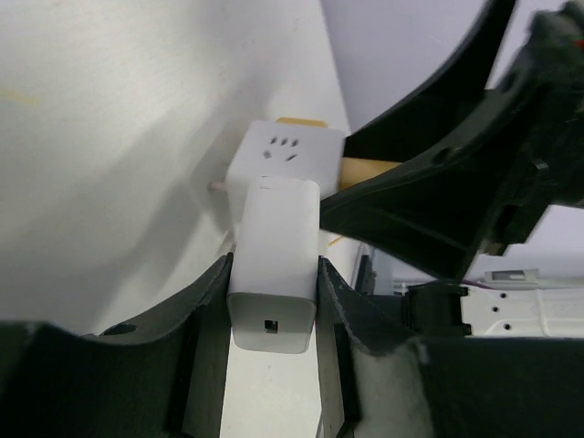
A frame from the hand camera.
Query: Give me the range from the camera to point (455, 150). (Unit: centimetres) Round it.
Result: 13 centimetres
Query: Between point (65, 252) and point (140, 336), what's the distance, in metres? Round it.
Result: 0.09 metres
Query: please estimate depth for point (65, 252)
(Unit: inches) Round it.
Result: 5 inches
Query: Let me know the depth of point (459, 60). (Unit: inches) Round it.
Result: 7 inches
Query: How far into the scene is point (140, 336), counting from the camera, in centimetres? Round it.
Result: 7 centimetres
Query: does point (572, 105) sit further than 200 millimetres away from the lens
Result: nope
